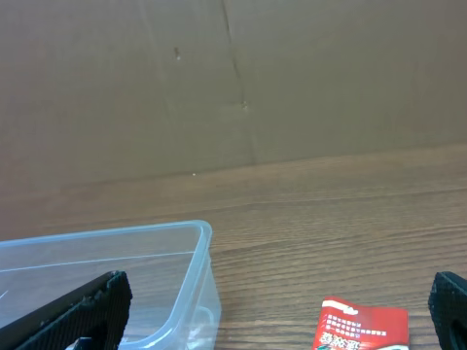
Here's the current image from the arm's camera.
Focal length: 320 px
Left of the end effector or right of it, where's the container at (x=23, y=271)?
Left

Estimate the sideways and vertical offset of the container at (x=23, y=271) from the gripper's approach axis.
Left: 10.9 inches / down: 6.6 inches

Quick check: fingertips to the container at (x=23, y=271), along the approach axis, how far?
7.6 inches

